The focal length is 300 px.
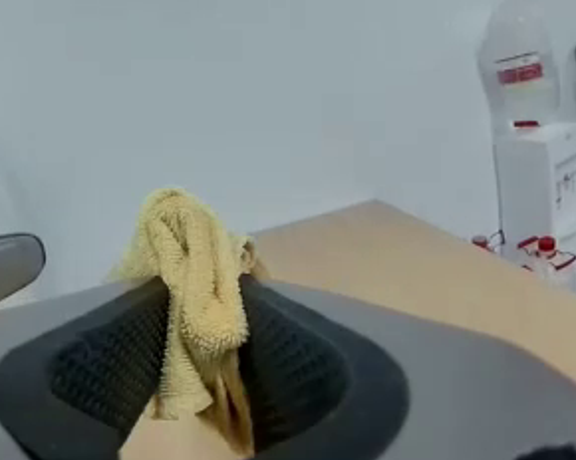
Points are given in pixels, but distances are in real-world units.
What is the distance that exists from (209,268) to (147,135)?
3.766 feet

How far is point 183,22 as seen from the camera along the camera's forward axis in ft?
3.140

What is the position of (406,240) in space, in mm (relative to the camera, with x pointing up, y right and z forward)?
(-41, 344, 932)

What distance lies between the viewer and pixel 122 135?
104.3 cm

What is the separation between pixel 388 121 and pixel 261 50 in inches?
24.05

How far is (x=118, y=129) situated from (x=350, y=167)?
96.8cm

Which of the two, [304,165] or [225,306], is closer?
[225,306]

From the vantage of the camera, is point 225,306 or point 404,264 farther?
point 404,264

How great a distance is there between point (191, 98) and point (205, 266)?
3.708 ft

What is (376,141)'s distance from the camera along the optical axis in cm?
126.2

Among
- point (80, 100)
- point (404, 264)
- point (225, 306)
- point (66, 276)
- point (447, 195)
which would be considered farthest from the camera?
point (447, 195)

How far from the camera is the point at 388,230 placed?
3.358 feet

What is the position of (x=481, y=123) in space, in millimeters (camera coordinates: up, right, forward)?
(432, 946, 1355)

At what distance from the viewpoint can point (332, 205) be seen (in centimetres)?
129.7

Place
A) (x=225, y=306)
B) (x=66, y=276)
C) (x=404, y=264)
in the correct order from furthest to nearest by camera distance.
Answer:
(x=66, y=276) → (x=404, y=264) → (x=225, y=306)

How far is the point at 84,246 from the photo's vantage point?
114.9cm

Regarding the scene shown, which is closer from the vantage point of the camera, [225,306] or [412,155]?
[225,306]

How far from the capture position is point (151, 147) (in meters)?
1.082

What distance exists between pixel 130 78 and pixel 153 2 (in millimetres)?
345

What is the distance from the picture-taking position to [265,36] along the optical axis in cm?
104.3

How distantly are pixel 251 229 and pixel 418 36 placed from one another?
111.1 centimetres

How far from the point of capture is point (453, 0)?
1.165 m

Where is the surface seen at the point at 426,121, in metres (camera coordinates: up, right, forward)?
(0.433, 0.623, 1.287)
